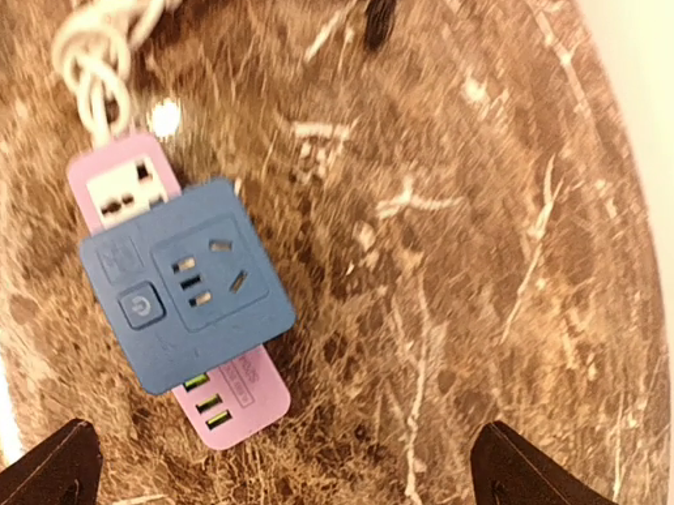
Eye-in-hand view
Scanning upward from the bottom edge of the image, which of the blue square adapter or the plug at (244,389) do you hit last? the blue square adapter
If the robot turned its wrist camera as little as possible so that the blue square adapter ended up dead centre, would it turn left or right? left
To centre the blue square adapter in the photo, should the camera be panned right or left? left
